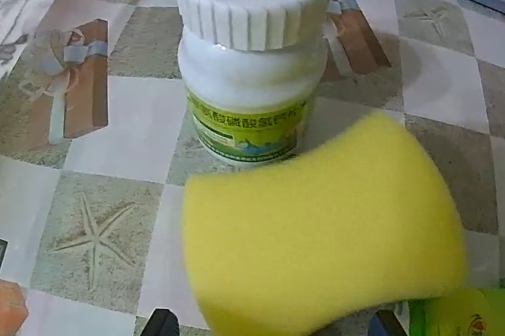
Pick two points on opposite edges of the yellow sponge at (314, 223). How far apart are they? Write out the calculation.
True size ≈ 5.8 cm
Opposite edges: (289, 160), (349, 312)
Apparent size = √((349 − 289)² + (312 − 160)²) = 163 px
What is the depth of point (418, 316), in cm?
14.5
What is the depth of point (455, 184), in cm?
19.1
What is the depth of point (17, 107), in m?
0.176
